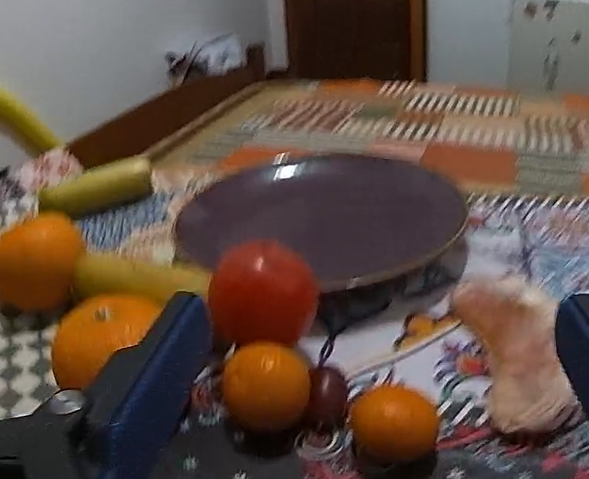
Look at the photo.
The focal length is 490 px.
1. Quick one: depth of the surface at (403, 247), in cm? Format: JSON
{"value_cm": 29.5}
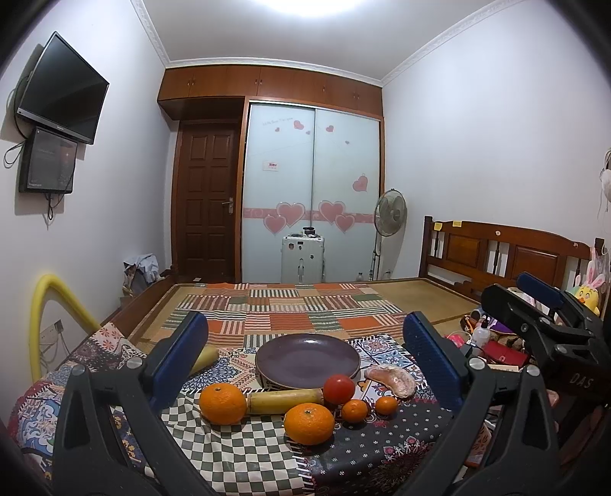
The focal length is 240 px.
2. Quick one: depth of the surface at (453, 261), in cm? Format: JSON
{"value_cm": 147.7}
